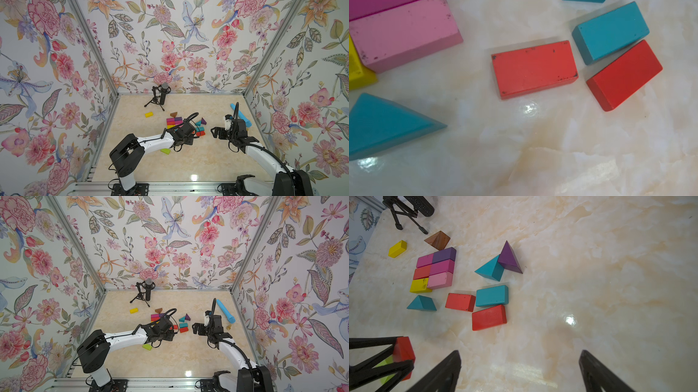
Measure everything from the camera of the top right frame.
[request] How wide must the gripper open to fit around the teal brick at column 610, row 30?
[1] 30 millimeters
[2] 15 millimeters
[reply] [1] 30 millimeters
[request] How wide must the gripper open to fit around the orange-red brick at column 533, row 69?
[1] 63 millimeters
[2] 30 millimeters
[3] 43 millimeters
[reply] [2] 30 millimeters
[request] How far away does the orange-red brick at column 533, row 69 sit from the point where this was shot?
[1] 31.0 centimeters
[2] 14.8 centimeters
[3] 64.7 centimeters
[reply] [2] 14.8 centimeters
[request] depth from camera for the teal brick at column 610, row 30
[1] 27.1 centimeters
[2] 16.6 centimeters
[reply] [2] 16.6 centimeters
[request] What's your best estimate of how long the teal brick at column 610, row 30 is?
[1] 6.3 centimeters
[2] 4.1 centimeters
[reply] [1] 6.3 centimeters
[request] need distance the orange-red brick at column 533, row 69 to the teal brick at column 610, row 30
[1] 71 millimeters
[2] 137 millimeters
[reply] [1] 71 millimeters
